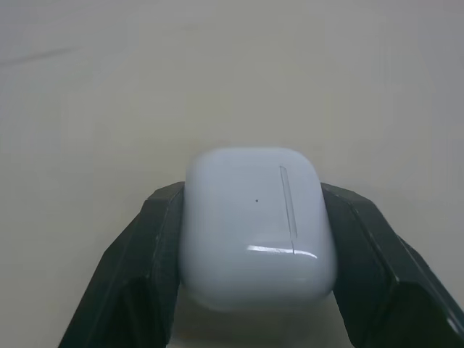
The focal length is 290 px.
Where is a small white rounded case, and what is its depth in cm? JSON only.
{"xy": [258, 249], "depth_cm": 7.2}
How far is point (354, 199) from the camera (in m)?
0.078
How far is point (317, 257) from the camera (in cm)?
7.2
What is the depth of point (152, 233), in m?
0.064
